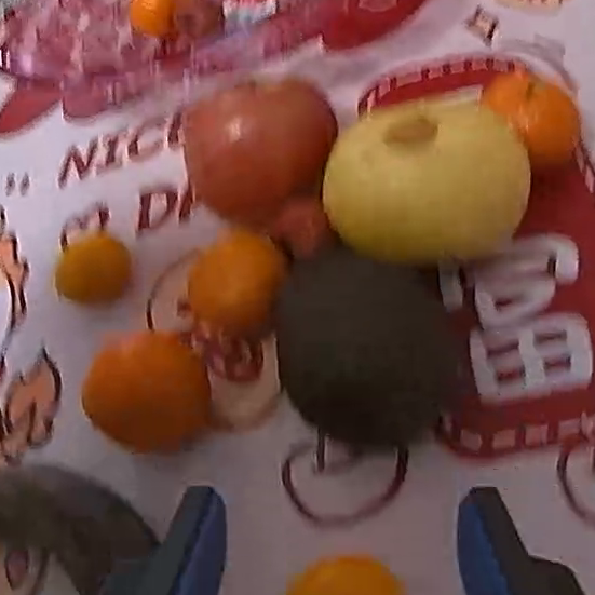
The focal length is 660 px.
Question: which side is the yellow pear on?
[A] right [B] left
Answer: [A] right

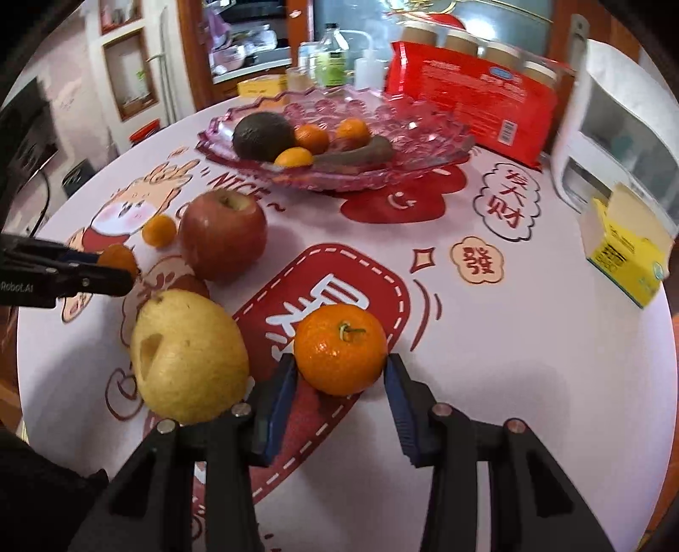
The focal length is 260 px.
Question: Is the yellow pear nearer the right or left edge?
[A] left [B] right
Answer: [A] left

